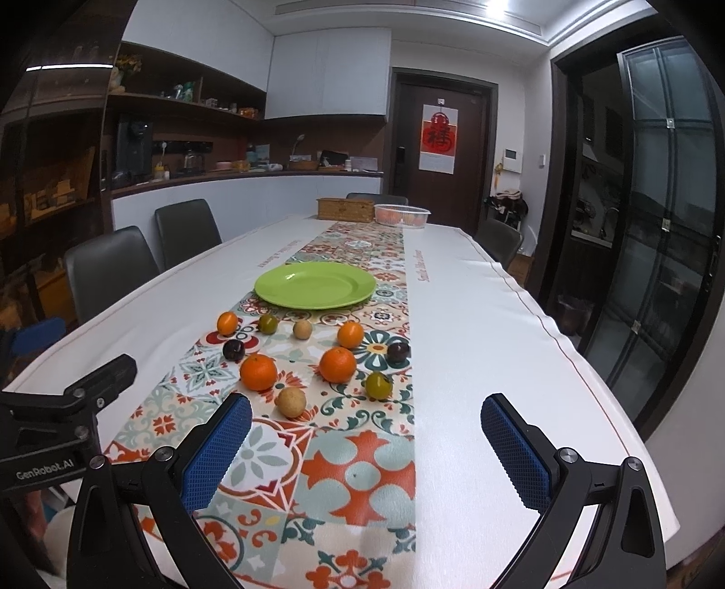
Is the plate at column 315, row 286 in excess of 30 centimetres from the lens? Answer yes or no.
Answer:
yes
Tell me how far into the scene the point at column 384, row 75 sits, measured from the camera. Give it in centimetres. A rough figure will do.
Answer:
162 centimetres
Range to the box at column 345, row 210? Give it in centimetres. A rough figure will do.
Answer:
123 centimetres
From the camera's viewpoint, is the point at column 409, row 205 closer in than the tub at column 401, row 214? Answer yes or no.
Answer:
no
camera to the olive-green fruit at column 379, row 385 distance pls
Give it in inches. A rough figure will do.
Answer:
11 inches
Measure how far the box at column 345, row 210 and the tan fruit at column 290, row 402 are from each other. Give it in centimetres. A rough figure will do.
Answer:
113 centimetres
